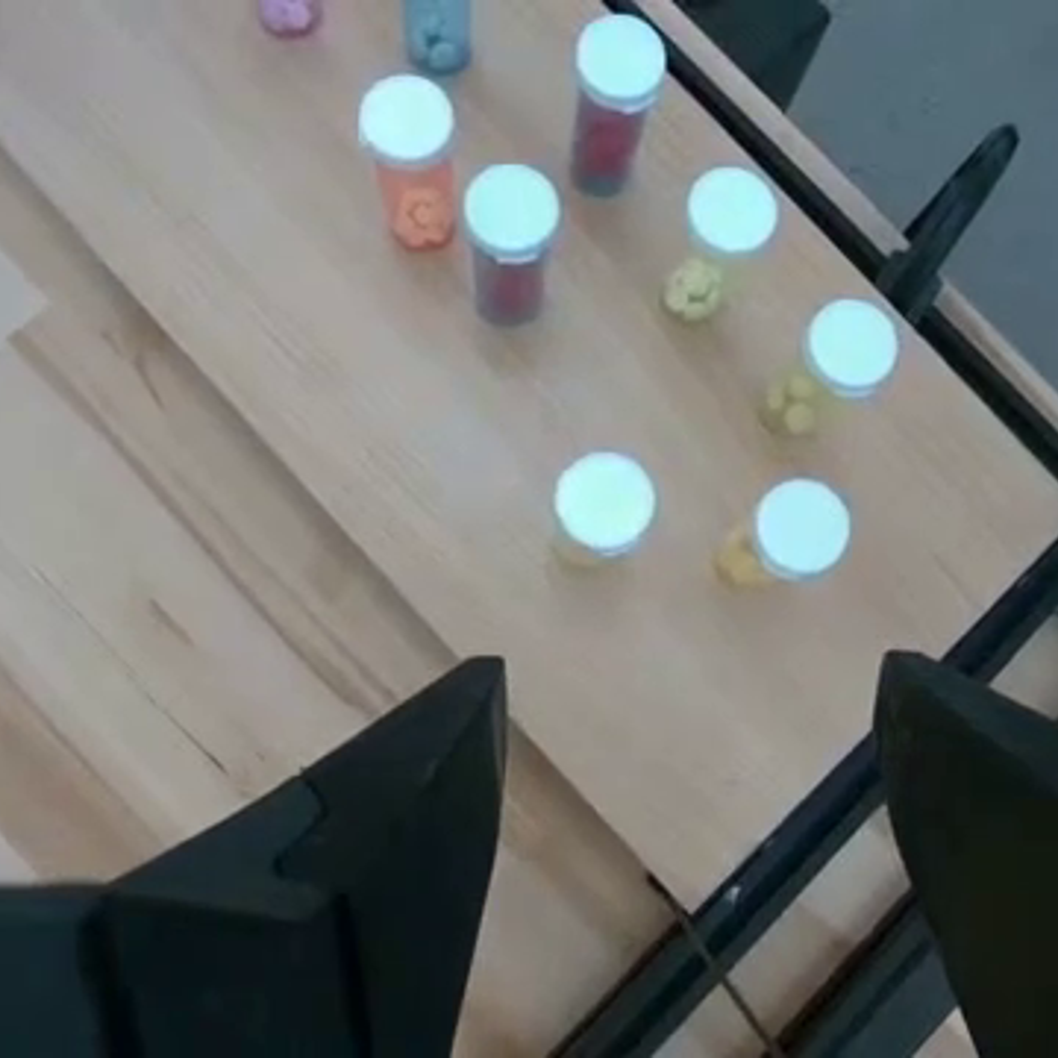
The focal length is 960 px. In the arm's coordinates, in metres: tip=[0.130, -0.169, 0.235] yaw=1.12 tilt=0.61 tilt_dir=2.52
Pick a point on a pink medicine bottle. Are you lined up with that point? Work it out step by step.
Pink medicine bottle: pixel (624, 48)
Going straight down, the gripper lands at: (566, 741)
Offset right in the picture ≈ 0.009 m
Offset up in the picture ≈ 0.194 m
Picture right, in the arm's axes = (cos(yaw), sin(yaw)) = (cos(1.12), sin(1.12)) = (0.436, 0.900)
Picture up, in the arm's axes = (-sin(yaw), cos(yaw)) = (-0.900, 0.436)
Move = offset right × picture right + offset up × picture up = 0.009 × (0.436, 0.900) + 0.194 × (-0.900, 0.436) = (-0.171, 0.093) m
Target = tip + move = (0.130, -0.169) + (-0.171, 0.093) = (-0.041, -0.076) m
Distance to move = √((-0.171)² + 0.093²) = 0.195 m
Lined up (within 0.02 m)? 0.195 ≥ 0.02, so no
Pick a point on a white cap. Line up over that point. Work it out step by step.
White cap: pixel (407, 116)
Going straight down, the gripper lands at: (566, 741)
Offset right in the picture ≈ -0.053 m
Offset up in the picture ≈ 0.169 m
Picture right, in the arm's axes = (cos(yaw), sin(yaw)) = (cos(1.12), sin(1.12)) = (0.436, 0.900)
Picture up, in the arm's axes = (-sin(yaw), cos(yaw)) = (-0.900, 0.436)
Move = offset right × picture right + offset up × picture up = -0.053 × (0.436, 0.900) + 0.169 × (-0.900, 0.436) = (-0.175, 0.026) m
Target = tip + move = (0.130, -0.169) + (-0.175, 0.026) = (-0.045, -0.143) m
Distance to move = √((-0.175)² + 0.026²) = 0.177 m
Lined up already (within 0.02 m)? 0.177 ≥ 0.02, so no
